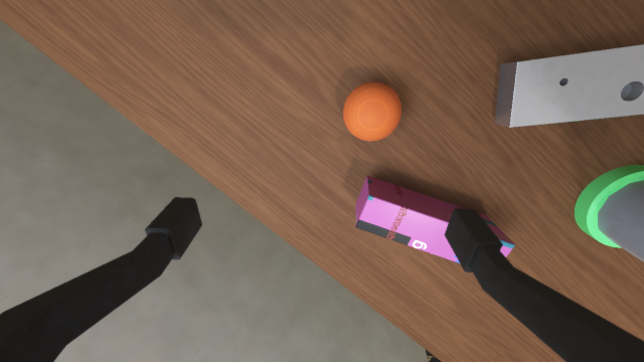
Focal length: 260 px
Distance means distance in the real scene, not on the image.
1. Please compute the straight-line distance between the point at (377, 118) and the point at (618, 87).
20.6 cm
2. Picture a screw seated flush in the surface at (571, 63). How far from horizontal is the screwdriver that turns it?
90 deg
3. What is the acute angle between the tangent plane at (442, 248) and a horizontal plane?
0 deg
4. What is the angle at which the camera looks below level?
68 deg
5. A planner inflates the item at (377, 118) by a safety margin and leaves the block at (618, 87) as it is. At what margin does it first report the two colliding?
9.8 cm
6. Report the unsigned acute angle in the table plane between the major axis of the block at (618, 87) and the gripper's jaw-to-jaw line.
9 deg
